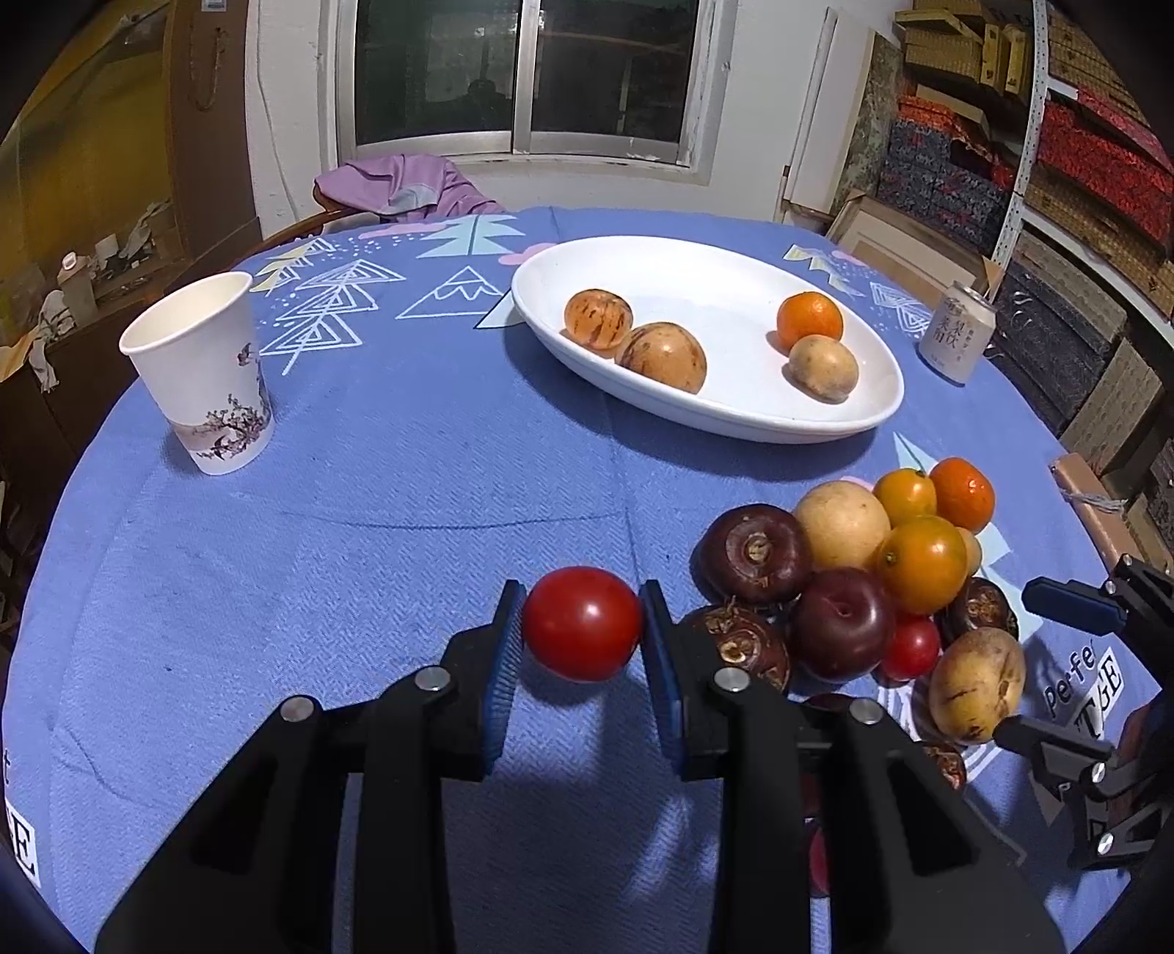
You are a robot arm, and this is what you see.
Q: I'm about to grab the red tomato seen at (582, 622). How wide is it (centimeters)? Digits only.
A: 2.9
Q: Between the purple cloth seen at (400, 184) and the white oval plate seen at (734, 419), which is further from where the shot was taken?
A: purple cloth
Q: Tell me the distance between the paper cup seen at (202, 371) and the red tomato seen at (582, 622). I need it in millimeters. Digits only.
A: 182
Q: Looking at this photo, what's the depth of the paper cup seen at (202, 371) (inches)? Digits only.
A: 5.4
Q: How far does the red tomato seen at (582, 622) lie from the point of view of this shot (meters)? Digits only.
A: 0.103
